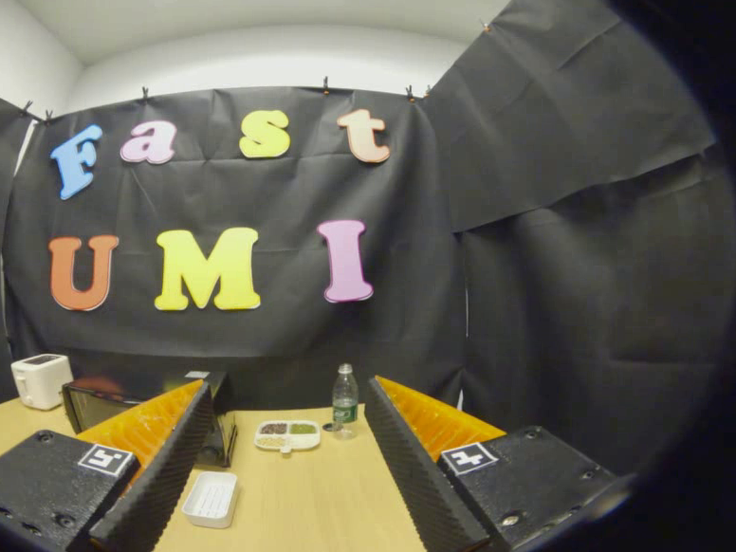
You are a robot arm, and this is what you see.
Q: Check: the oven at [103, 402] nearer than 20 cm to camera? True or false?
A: False
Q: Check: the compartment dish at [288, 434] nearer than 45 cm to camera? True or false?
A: False
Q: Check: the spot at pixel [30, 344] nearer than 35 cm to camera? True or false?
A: False
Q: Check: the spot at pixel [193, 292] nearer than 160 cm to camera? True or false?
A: True
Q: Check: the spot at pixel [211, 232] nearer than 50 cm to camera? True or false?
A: False
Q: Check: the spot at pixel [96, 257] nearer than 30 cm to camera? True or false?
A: False
